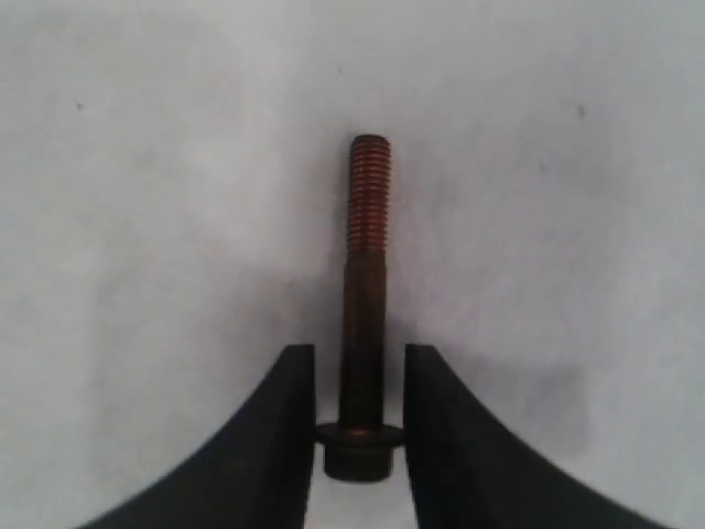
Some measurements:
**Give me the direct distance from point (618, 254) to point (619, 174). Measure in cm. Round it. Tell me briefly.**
The actual distance between point (618, 254) and point (619, 174) is close to 2 centimetres.

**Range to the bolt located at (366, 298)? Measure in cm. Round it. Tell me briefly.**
From the viewpoint of this photo, the bolt located at (366, 298) is 11 centimetres away.

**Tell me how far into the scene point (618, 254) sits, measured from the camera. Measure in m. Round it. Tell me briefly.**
The z-distance from the camera to point (618, 254) is 0.13 metres.

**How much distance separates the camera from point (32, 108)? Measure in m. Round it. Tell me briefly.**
Looking through the camera, point (32, 108) is about 0.12 metres away.

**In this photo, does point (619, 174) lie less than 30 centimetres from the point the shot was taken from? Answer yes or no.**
Yes

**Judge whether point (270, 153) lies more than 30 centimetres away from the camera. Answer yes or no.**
No

